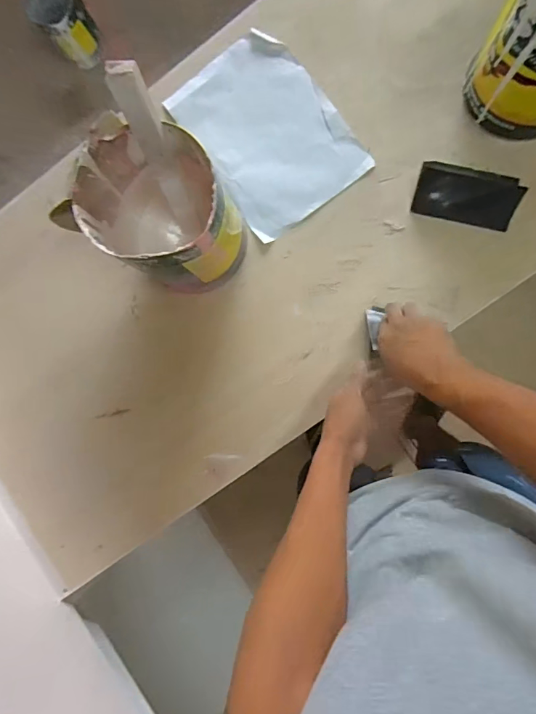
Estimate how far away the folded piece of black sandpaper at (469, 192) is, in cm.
61.5
